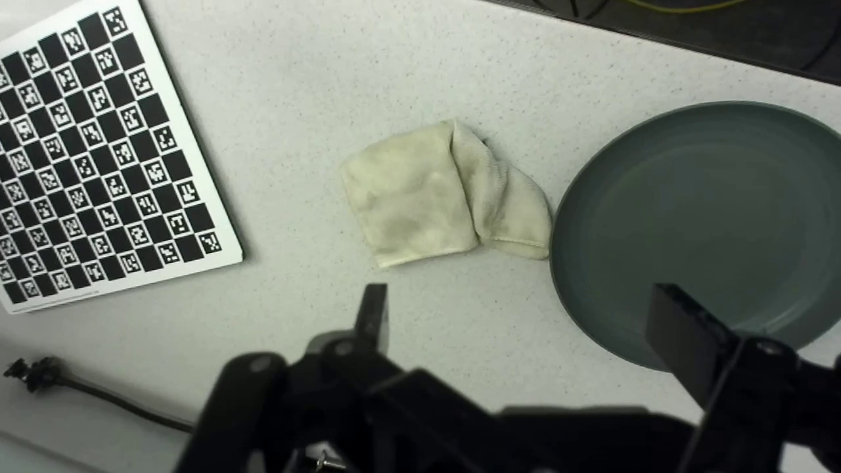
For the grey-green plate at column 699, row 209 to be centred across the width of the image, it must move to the left.
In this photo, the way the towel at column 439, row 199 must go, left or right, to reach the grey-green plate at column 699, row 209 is right.
